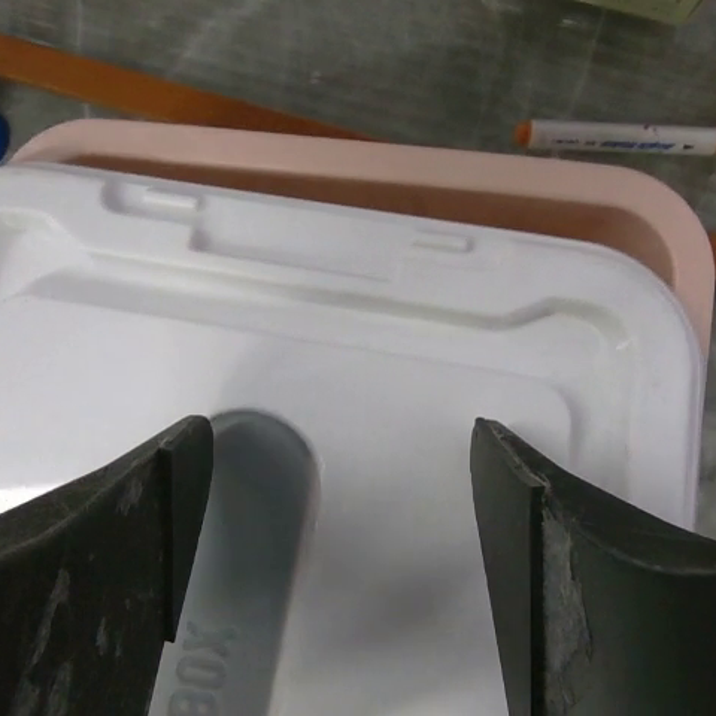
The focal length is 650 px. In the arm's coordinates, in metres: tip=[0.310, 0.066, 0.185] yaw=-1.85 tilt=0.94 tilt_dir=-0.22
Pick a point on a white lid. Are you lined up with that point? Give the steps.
White lid: at (391, 343)
Spot straight below the gripper: (345, 434)
Offset right in the image ≈ 0.011 m
Offset up in the image ≈ 0.022 m
Image right, in the arm's axes = (cos(yaw), sin(yaw)) = (cos(-1.85), sin(-1.85)) = (-0.276, -0.961)
Image up, in the arm's axes = (-sin(yaw), cos(yaw)) = (0.961, -0.276)
Move = offset right · image right + offset up · image up = 0.011 · (-0.276, -0.961) + 0.022 · (0.961, -0.276) = (0.018, -0.017) m
New position = tip + move = (0.310, 0.066) + (0.018, -0.017) = (0.328, 0.049) m
Length of the move = √(0.018² + (-0.017)²) = 0.025 m
Lined up (within 0.02 m)? 0.025 ≥ 0.02, so no
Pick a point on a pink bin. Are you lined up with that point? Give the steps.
Pink bin: at (363, 161)
Spot straight below the gripper: (345, 434)
Offset right in the image ≈ 0.002 m
Offset up in the image ≈ 0.077 m
Image right, in the arm's axes = (cos(yaw), sin(yaw)) = (cos(-1.85), sin(-1.85)) = (-0.276, -0.961)
Image up, in the arm's axes = (-sin(yaw), cos(yaw)) = (0.961, -0.276)
Move = offset right · image right + offset up · image up = 0.002 · (-0.276, -0.961) + 0.077 · (0.961, -0.276) = (0.073, -0.023) m
New position = tip + move = (0.310, 0.066) + (0.073, -0.023) = (0.383, 0.043) m
Length of the move = √(0.073² + (-0.023)²) = 0.077 m
Lined up (within 0.02 m)? 0.077 ≥ 0.02, so no
